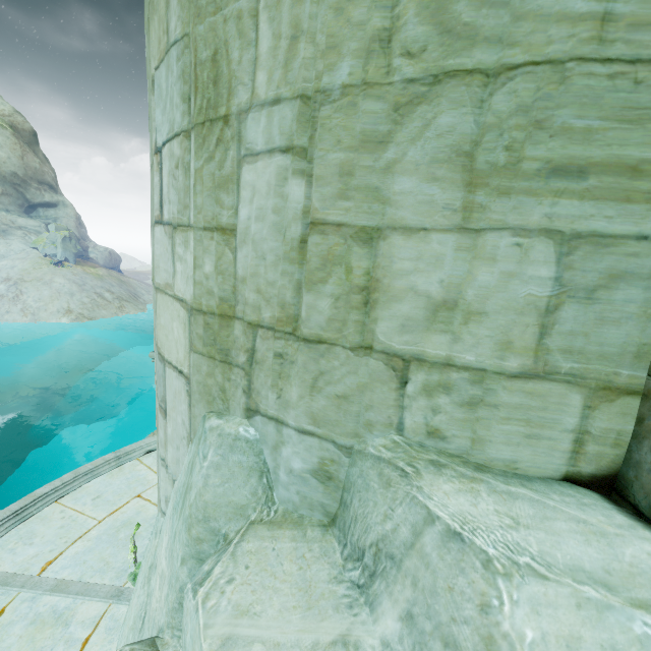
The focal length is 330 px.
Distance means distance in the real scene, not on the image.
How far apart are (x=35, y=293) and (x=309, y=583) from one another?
5399 centimetres

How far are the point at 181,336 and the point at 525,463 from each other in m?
1.57

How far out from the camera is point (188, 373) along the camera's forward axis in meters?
1.67

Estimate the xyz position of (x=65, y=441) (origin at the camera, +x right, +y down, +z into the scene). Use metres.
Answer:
(-14.47, 6.49, 18.12)

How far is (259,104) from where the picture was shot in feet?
3.76

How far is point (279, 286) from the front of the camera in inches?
46.6

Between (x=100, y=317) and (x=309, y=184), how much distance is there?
51.7m

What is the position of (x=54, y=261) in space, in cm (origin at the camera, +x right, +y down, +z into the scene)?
(-3729, -875, 4478)

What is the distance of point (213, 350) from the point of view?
1.48 m

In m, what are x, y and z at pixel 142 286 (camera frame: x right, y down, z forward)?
(-34.23, -7.34, 61.03)

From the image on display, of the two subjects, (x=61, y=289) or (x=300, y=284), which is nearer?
(x=300, y=284)

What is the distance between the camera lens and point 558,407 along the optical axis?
0.91 metres

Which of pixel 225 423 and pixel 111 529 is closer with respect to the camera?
pixel 225 423

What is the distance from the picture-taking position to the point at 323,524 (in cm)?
123

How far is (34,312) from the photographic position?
39375mm

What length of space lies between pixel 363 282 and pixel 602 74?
0.74 m

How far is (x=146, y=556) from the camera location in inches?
90.0

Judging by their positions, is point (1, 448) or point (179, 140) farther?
point (1, 448)

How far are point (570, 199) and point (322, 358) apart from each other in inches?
32.4

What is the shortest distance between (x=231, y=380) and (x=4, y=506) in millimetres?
22257

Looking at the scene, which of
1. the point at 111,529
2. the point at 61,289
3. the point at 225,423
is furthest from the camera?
the point at 61,289

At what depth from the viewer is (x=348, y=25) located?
0.94 metres

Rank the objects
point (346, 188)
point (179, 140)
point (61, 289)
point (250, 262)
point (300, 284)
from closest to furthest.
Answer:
point (346, 188) → point (300, 284) → point (250, 262) → point (179, 140) → point (61, 289)
